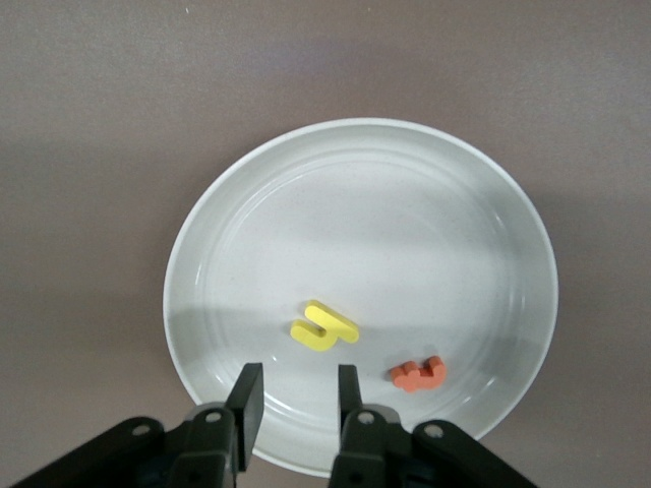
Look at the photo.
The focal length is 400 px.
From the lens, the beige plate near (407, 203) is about 20.1 centimetres away.
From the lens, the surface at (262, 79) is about 19.0 centimetres away.
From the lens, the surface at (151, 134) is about 19.7 centimetres away.
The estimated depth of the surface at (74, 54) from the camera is 18.7 centimetres.
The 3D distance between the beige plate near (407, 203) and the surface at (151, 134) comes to 13.4 centimetres.
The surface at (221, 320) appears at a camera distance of 21.3 centimetres.
